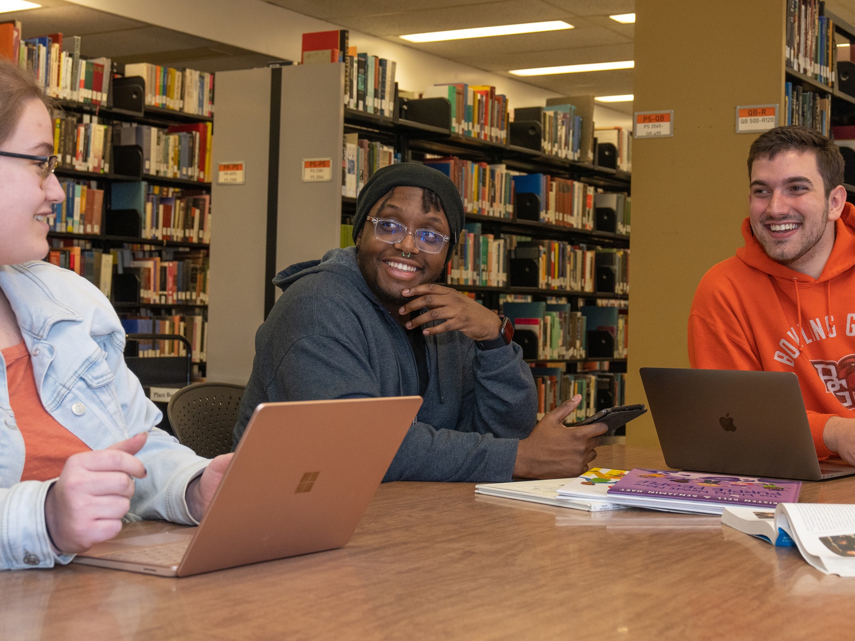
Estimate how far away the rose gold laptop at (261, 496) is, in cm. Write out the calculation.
Edges: (73, 561), (421, 401)
Real size ≈ 38.5 cm
Size in the image = √((421 - 73)² + (561 - 401)²) = 383 px
Focal length ≈ 1130 px
Distance = focal length · real size / size in the image = 1130 · 38.5 / 383 = 113.6 cm
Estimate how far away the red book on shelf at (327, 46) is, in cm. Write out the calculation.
Edges: (301, 46), (348, 46)
Real size ≈ 21.8 cm
Size in the image = 348 - 301 = 47 px
Distance = focal length · real size / size in the image = 1130 · 21.8 / 47 = 524.1 cm
